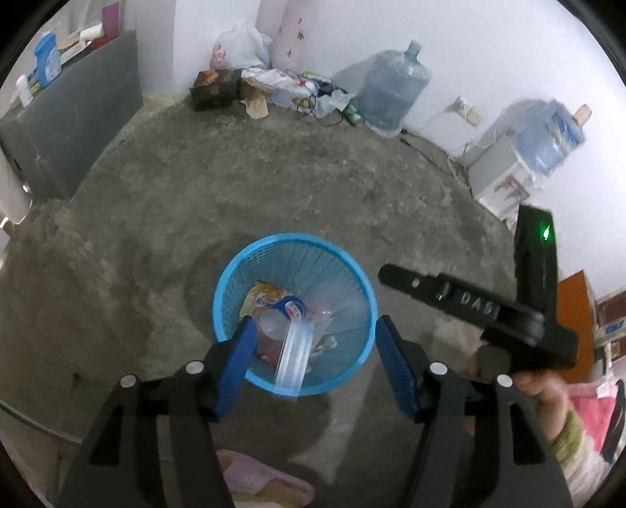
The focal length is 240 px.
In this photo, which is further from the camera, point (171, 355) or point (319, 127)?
point (319, 127)

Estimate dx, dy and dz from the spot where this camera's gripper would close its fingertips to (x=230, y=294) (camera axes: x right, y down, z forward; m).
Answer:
(-0.122, 0.011, 0.211)

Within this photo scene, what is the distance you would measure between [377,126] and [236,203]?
758mm

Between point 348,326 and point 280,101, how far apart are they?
2.927 ft

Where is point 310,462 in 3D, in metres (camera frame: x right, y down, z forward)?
(-0.004, 0.456, 0.410)

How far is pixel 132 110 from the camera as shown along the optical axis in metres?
0.620

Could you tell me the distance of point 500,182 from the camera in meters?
0.883

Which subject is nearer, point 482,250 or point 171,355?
point 171,355

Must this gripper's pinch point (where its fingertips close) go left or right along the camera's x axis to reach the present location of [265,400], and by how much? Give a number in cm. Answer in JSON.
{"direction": "left", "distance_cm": 10.1}

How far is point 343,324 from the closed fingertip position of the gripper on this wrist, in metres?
0.308

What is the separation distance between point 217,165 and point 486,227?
1.193 m

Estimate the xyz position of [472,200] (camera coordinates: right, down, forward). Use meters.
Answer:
(0.809, -0.321, 0.996)

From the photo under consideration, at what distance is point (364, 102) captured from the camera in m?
0.881

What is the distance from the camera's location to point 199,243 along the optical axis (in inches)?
21.21

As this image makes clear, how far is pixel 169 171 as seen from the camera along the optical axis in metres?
0.590

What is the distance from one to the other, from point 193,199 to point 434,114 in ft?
3.879

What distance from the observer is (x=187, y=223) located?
0.548m

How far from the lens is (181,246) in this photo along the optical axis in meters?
0.522

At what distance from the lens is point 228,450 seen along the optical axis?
0.376 meters

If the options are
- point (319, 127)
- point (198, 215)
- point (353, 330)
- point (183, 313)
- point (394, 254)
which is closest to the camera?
point (353, 330)

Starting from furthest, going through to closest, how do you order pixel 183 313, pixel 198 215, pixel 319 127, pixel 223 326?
1. pixel 319 127
2. pixel 198 215
3. pixel 183 313
4. pixel 223 326

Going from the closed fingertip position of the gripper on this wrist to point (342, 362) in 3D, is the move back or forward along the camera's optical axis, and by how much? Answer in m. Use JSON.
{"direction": "forward", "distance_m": 0.224}

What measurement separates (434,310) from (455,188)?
0.676 metres

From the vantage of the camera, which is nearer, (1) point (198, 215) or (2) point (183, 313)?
(2) point (183, 313)

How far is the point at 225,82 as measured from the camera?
2.126 ft

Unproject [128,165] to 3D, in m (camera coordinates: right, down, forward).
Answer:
(-0.593, -0.317, 0.558)

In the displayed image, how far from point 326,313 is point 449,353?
1.523ft
